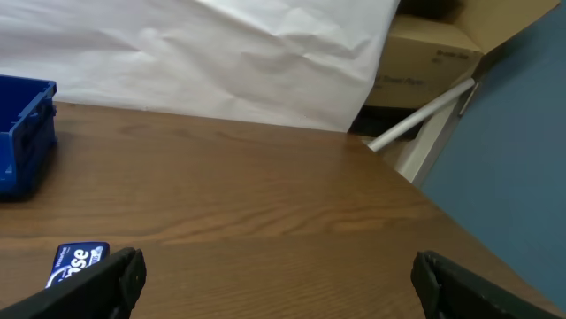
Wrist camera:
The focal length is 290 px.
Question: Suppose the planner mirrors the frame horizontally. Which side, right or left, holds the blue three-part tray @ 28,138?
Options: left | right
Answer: right

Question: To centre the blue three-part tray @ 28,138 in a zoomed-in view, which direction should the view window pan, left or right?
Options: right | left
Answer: left

